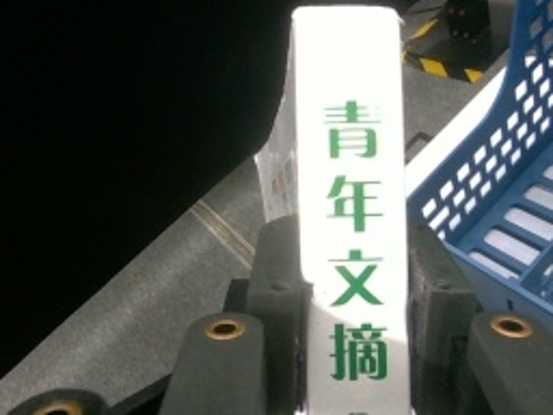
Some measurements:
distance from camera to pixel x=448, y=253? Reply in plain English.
From the viewpoint of this photo, pixel x=448, y=253 is 8.4 cm away.
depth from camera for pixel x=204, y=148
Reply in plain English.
The z-distance from the camera to pixel x=204, y=148 is 128.5 cm.
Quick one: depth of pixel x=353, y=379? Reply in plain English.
Measured from the camera, pixel x=353, y=379 is 8.1 cm away.
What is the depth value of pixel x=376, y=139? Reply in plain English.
From where the picture was taken, pixel x=376, y=139 is about 8.1 cm away.
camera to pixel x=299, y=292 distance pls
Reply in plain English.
The depth of pixel x=299, y=292 is 7.5 cm.
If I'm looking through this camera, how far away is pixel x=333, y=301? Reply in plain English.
Pixel x=333, y=301 lies at roughly 8.1 cm from the camera.
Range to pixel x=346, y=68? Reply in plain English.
The camera is separated from pixel x=346, y=68 by 8.2 cm.
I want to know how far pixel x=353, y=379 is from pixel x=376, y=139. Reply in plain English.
The segment joining pixel x=353, y=379 and pixel x=376, y=139 has a length of 4.2 cm.
